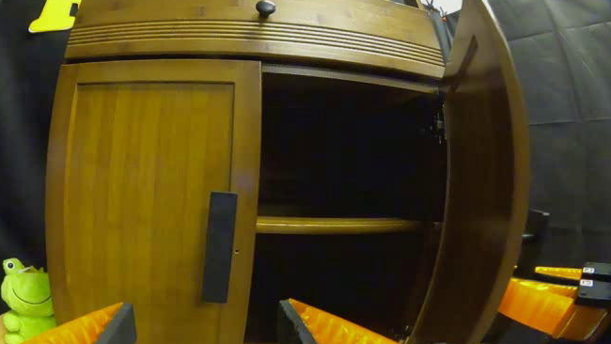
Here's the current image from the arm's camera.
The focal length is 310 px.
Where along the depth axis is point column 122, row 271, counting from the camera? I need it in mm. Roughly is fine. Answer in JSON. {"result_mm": 317}
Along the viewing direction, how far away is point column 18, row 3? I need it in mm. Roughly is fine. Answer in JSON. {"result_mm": 524}
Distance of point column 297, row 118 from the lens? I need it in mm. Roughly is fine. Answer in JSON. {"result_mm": 764}
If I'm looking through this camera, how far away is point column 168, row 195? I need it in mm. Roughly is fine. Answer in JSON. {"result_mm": 334}
